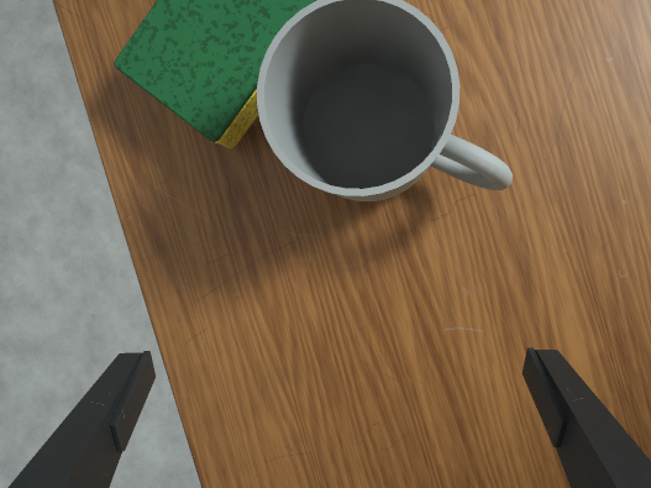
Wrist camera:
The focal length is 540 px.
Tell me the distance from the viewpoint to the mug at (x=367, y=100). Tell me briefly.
309 millimeters or so.
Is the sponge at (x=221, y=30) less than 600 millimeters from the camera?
Yes.
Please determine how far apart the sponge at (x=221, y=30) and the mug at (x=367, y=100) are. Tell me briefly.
Best guess: 87 millimeters.
